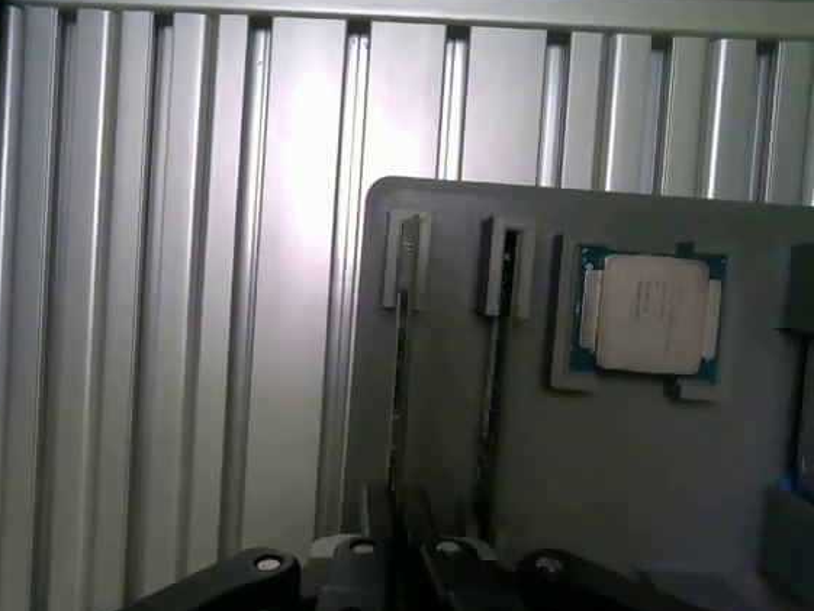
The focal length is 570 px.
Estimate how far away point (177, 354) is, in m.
0.23
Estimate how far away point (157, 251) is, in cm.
23.6
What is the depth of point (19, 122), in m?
0.23
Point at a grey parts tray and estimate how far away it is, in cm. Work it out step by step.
Position in the image: (621, 473)
Opposite edges: (354, 361), (795, 394)
Size in pixels = √((795 − 354)² + (394 − 361)²) = 442 px
Actual size ≈ 16.9 cm
Depth = focal length × actual size / size in pixels = 570 × 16.9 / 442 = 21.8 cm
